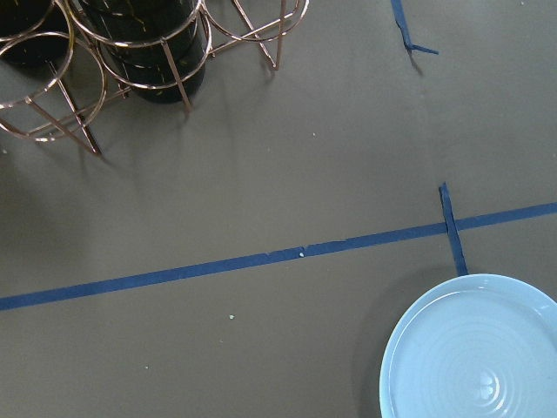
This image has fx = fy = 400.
**Question:** Could you estimate how far the desk at pixel (262, 173) is from the camera? No need to be exact.
**Answer:** 35 cm

**Question:** Depth estimate for the copper rack at pixel (173, 43), please. No need to be exact.
**Answer:** 28 cm

**Question:** Along the camera's viewing axis, how much farther is the spot at pixel (459, 76) than the spot at pixel (191, 353)? No need to be exact.
**Answer:** 6 cm

